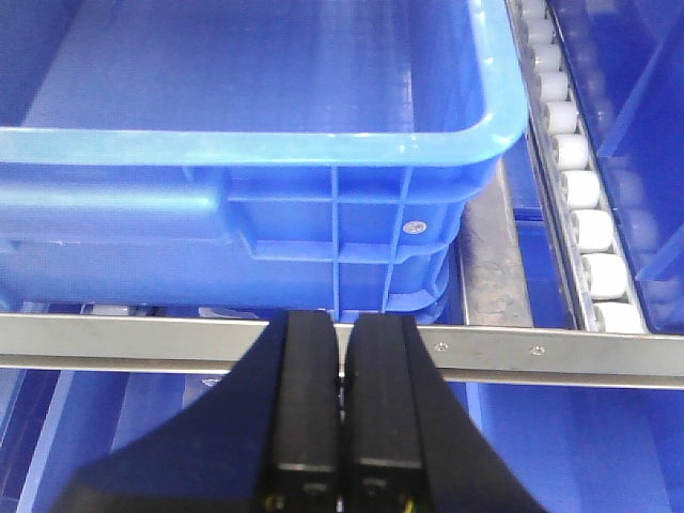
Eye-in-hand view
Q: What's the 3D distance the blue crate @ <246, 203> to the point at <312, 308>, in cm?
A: 11.2 centimeters
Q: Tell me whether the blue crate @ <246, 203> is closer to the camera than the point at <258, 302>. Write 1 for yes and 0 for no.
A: 1
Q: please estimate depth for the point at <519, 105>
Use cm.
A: 19.1 centimeters
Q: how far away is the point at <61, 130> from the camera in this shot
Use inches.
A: 7.4 inches
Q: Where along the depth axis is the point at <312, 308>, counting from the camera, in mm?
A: 316 millimeters
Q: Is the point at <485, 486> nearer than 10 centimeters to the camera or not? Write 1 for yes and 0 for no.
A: 1
